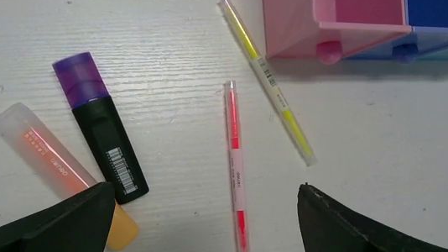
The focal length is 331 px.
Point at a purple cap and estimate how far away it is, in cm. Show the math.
Position in the image: (81, 81)
Edge pixels: (70, 57), (89, 100)
Span in the image = √((89 - 70)² + (100 - 57)²) = 47 px
Real span ≈ 3.1 cm
Depth = focal length × real span / span in the image = 331 × 3.1 / 47 = 21.8 cm
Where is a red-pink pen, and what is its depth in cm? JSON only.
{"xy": [236, 177], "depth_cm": 26.3}
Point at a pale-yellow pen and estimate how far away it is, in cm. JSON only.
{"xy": [266, 79], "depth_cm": 26.6}
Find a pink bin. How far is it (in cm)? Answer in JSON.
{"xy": [331, 0], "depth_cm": 28.7}
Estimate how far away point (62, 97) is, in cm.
22.8
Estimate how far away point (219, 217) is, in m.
0.261
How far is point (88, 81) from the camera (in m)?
0.217
